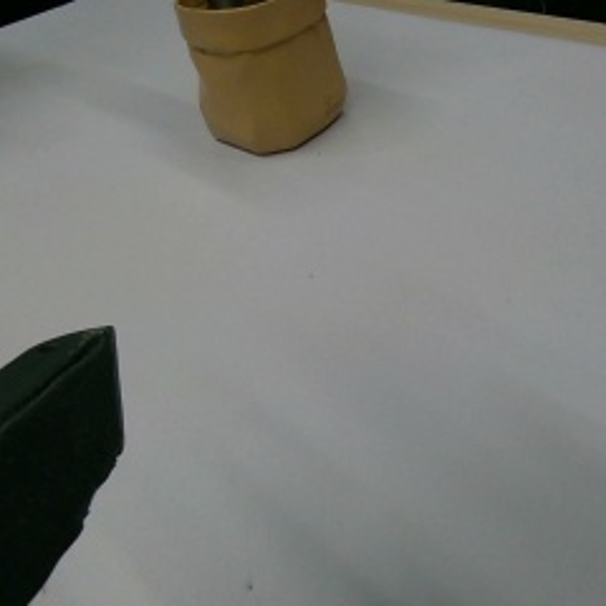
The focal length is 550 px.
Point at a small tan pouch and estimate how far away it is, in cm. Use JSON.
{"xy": [261, 44], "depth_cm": 26.6}
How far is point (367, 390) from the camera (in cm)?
18.7
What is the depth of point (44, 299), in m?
0.245
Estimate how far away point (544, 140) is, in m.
0.281
